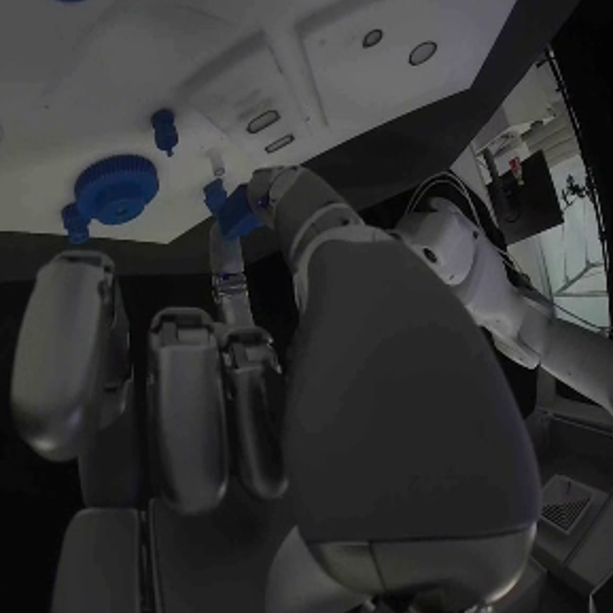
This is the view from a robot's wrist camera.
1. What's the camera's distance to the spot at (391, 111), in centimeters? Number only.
24.1
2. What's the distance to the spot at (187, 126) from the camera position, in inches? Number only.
6.3
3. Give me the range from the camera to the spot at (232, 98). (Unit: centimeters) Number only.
14.3
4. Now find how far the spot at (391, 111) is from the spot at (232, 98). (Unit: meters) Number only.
0.167
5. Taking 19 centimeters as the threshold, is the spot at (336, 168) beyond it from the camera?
Yes.
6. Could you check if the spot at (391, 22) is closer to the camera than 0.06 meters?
No.
